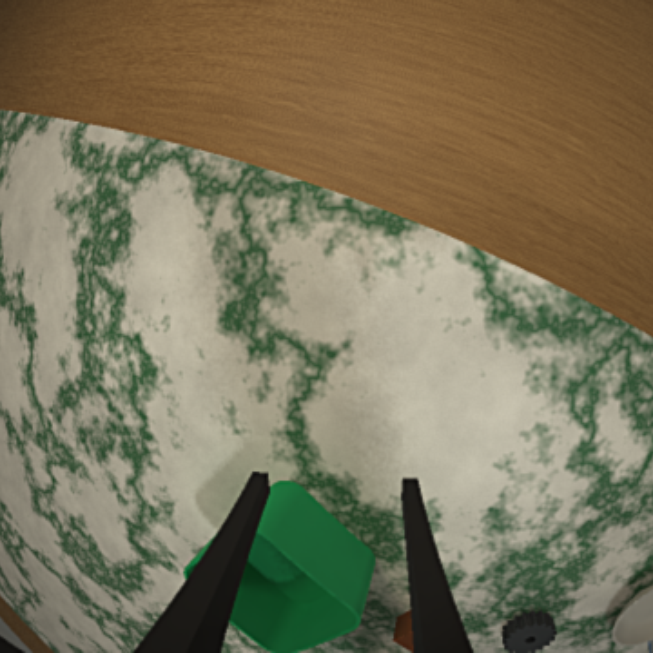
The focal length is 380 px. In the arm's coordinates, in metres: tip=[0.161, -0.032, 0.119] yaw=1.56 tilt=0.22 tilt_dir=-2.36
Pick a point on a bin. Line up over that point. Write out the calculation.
Bin: at (287, 592)
Spot straight below the gripper: (385, 387)
Error right in the image ≈ -0.077 m
Error up in the image ≈ -0.189 m
Image right, in the arm's axes = (cos(yaw), sin(yaw)) = (cos(1.56), sin(1.56)) = (0.011, 1.000)
Image up, in the arm's axes = (-sin(yaw), cos(yaw)) = (-1.000, 0.011)
Move = error right * image right + error up * image up = -0.077 * (0.011, 1.000) + (-0.189) * (-1.000, 0.011) = (0.188, -0.079) m
Target = tip + move = (0.161, -0.032) + (0.188, -0.079) = (0.349, -0.111) m
Length of the move = sqrt(0.188^2 + (-0.079)^2) = 0.204 m
Lined up to begin with (within 0.02 m)? 0.204 >= 0.02, so no
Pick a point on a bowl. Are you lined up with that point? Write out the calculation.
Bowl: at (652, 612)
Spot straight below the gripper: (385, 387)
Error right in the image ≈ 0.255 m
Error up in the image ≈ -0.216 m
Image right, in the arm's axes = (cos(yaw), sin(yaw)) = (cos(1.56), sin(1.56)) = (0.011, 1.000)
Image up, in the arm's axes = (-sin(yaw), cos(yaw)) = (-1.000, 0.011)
Move = error right * image right + error up * image up = 0.255 * (0.011, 1.000) + (-0.216) * (-1.000, 0.011) = (0.219, 0.253) m
Target = tip + move = (0.161, -0.032) + (0.219, 0.253) = (0.380, 0.221) m
Length of the move = sqrt(0.219^2 + 0.253^2) = 0.335 m
Lined up (within 0.02 m)? 0.335 >= 0.02, so no
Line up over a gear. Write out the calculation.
Gear: at (528, 632)
Spot straight below the gripper: (385, 387)
Error right in the image ≈ 0.125 m
Error up in the image ≈ -0.203 m
Image right, in the arm's axes = (cos(yaw), sin(yaw)) = (cos(1.56), sin(1.56)) = (0.011, 1.000)
Image up, in the arm's axes = (-sin(yaw), cos(yaw)) = (-1.000, 0.011)
Move = error right * image right + error up * image up = 0.125 * (0.011, 1.000) + (-0.203) * (-1.000, 0.011) = (0.204, 0.123) m
Target = tip + move = (0.161, -0.032) + (0.204, 0.123) = (0.365, 0.091) m
Length of the move = sqrt(0.204^2 + 0.123^2) = 0.238 m
Lined up to begin with (within 0.02 m)? 0.238 >= 0.02, so no
